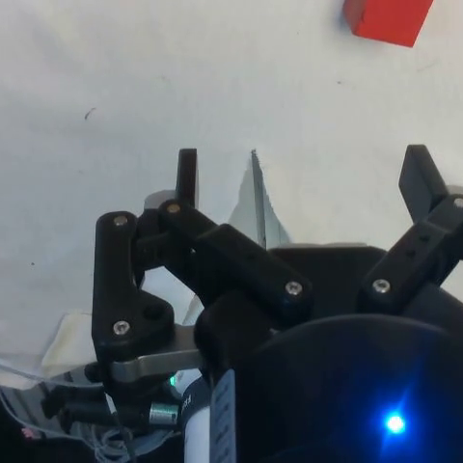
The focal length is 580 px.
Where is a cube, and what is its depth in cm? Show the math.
Location: (389, 17)
Edge pixels: (345, 24), (423, 24)
Span in the image = 423 - 345 = 78 px
True span ≈ 5.7 cm
Distance = focal length × true span / span in the image = 580 × 5.7 / 78 = 42.4 cm
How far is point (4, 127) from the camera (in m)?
0.55
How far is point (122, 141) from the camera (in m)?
0.56
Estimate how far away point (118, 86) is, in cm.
51.9
